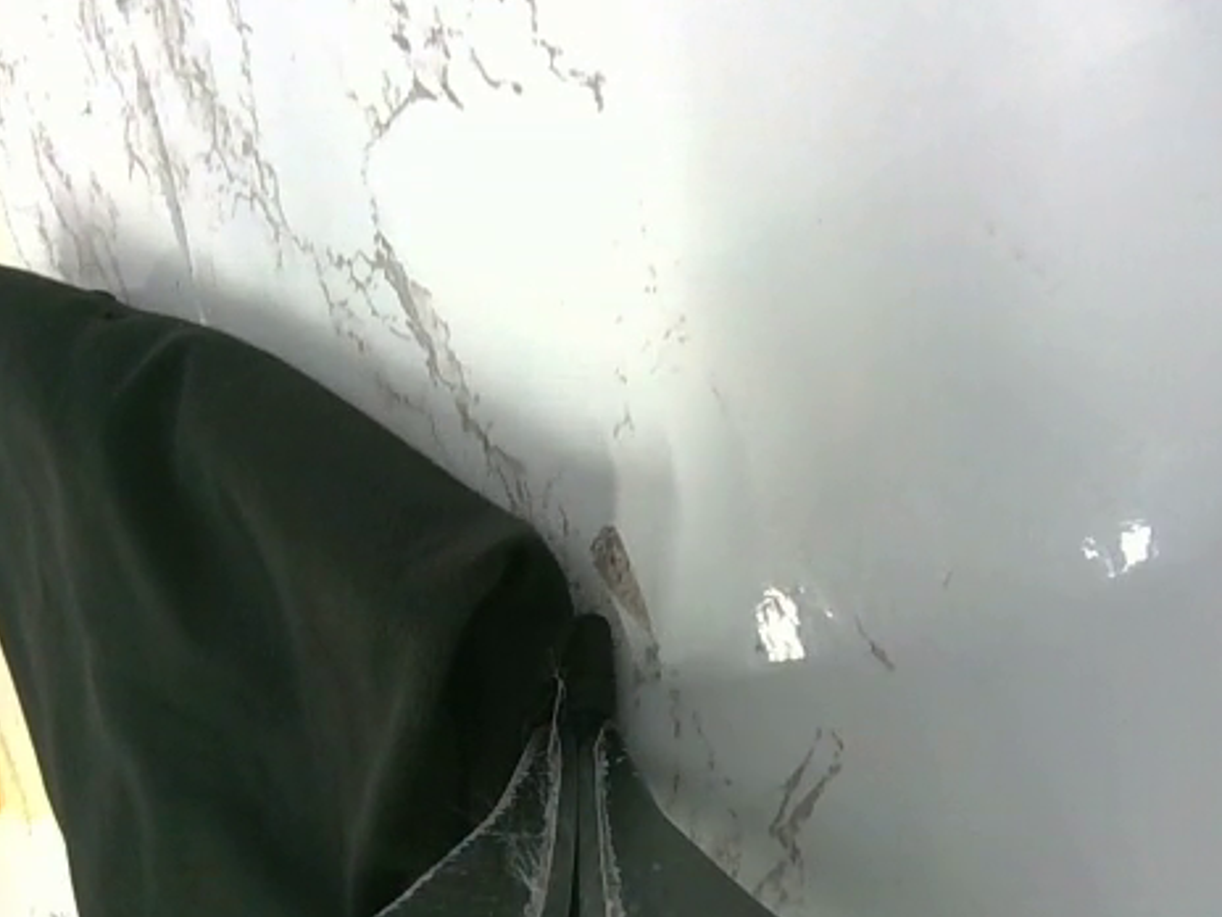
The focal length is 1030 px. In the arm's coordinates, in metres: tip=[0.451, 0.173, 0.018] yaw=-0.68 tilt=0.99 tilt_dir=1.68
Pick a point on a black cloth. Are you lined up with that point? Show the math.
Black cloth: pixel (280, 641)
Spot straight below the gripper: (610, 740)
Gap right in the image ~ -0.076 m
Gap up in the image ~ 0.003 m
Image right, in the arm's axes = (cos(yaw), sin(yaw)) = (cos(-0.68), sin(-0.68)) = (0.778, -0.629)
Image up, in the arm's axes = (-sin(yaw), cos(yaw)) = (0.629, 0.778)
Move = gap right * image right + gap up * image up = -0.076 * (0.778, -0.629) + 0.003 * (0.629, 0.778) = (-0.057, 0.050) m
New position = tip + move = (0.451, 0.173) + (-0.057, 0.050) = (0.394, 0.223) m
Distance to move = sqrt((-0.057)**2 + 0.050**2) = 0.076 m
Lined up (within 0.02 m)? 0.076 >= 0.02, so no
